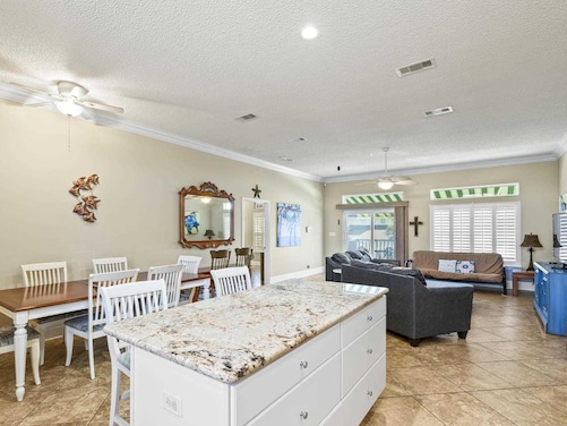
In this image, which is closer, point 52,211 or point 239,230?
point 52,211

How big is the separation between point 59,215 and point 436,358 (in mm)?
4583

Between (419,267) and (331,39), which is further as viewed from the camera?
(419,267)

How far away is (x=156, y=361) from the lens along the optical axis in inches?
50.5

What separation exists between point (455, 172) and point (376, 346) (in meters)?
6.72

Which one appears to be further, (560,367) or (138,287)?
(560,367)

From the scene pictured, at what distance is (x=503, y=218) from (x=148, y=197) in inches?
285

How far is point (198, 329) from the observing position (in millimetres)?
1511

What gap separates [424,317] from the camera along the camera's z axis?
3.75 m

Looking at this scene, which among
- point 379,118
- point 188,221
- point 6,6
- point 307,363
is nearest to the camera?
point 307,363

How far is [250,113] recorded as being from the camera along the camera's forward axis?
13.8 ft

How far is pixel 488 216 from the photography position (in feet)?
24.4

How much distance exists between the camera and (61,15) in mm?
2211

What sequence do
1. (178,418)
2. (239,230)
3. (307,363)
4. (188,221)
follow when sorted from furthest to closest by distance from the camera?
(239,230) → (188,221) → (307,363) → (178,418)

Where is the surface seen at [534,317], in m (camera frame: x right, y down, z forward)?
(3.71, 1.56, 4.99)

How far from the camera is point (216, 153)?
5.95 metres

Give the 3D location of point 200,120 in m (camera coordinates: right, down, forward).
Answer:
(-1.16, -1.28, 4.43)

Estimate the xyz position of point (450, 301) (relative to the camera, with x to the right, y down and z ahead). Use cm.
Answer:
(196, 105, 390)

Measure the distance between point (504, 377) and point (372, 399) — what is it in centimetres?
157

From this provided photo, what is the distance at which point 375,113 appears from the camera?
4251mm

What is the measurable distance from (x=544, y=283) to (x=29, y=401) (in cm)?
585

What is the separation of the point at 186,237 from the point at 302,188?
4.16 meters

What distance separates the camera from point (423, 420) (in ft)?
7.63
